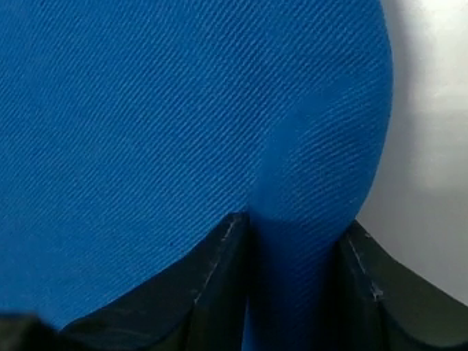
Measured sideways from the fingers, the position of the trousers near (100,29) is 2.1 in to the left.
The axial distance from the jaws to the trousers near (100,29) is 1.6 in.
